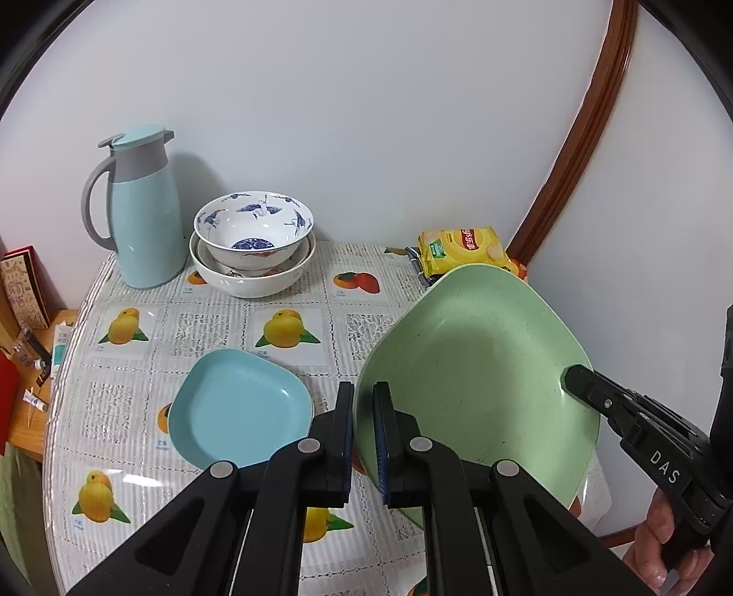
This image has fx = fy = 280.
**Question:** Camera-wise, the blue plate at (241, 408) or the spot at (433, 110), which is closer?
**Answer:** blue plate at (241, 408)

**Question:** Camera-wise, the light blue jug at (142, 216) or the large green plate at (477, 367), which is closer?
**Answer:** large green plate

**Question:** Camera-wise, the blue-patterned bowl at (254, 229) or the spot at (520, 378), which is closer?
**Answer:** spot at (520, 378)

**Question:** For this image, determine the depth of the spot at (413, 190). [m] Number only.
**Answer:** 0.519

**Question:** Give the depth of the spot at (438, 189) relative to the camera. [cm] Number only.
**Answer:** 52.9

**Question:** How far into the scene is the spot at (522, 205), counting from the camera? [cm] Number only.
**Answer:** 60.5

